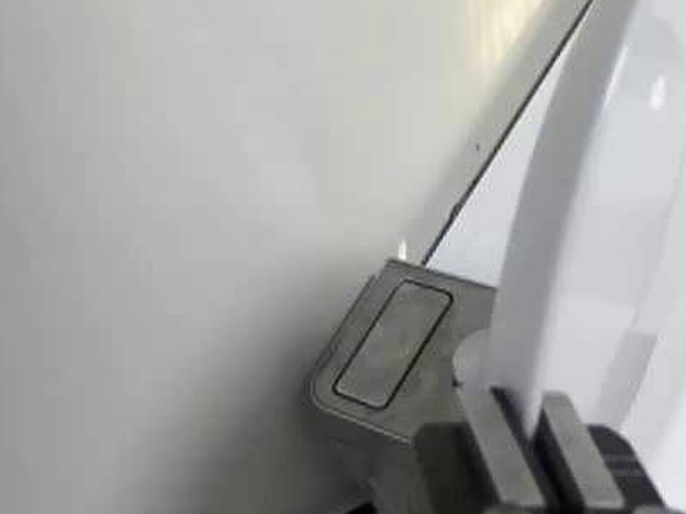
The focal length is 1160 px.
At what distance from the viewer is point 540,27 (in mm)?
604

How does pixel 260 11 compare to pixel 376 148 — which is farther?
pixel 376 148

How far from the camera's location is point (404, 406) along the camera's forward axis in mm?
464

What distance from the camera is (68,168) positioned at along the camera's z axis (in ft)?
1.214

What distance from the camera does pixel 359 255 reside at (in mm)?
519

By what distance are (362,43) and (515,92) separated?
139 millimetres

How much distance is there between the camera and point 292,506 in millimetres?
525

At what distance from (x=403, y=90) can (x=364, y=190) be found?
0.048 meters

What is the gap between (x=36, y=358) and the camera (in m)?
0.376

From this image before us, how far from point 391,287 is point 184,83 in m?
0.144

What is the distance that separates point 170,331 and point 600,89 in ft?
0.910

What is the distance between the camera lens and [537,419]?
0.164m

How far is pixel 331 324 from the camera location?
0.516 meters

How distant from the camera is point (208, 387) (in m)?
0.453

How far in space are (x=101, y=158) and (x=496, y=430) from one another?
0.252m

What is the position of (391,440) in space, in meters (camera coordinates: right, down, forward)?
(0.019, 0.073, 0.460)

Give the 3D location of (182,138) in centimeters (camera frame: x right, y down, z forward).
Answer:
(-5.7, -4.2, 41.0)

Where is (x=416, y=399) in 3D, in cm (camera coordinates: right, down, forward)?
(2.9, 5.7, 46.4)

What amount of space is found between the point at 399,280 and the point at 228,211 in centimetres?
9.8
